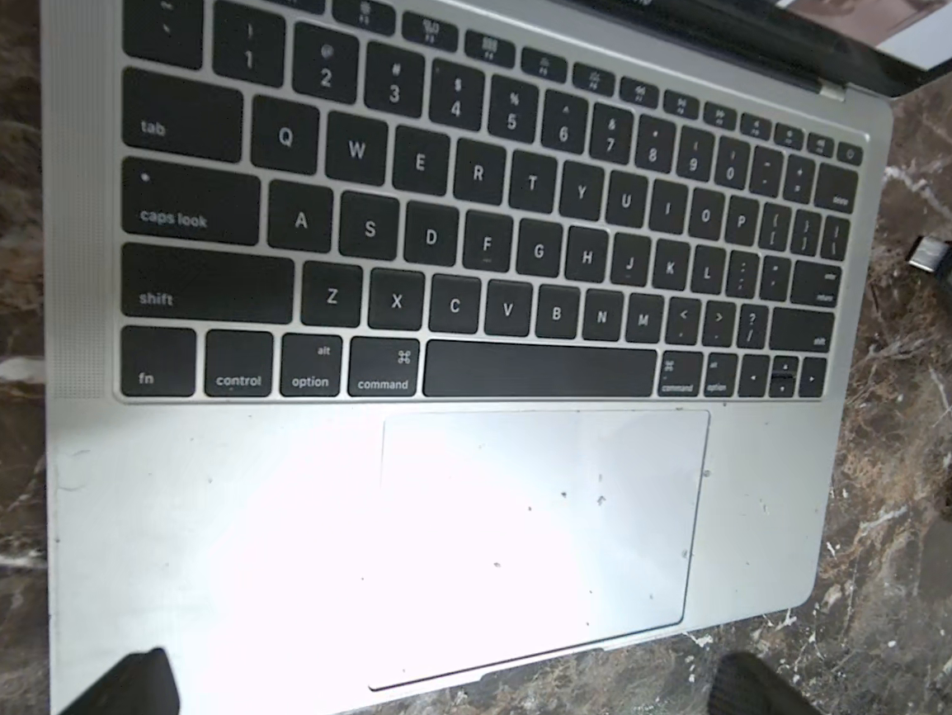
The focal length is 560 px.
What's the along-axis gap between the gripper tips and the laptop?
Roughly 111 mm.
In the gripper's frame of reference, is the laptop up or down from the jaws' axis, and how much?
Offset is 71 mm up.
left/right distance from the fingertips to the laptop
Probably 9 mm to the right.
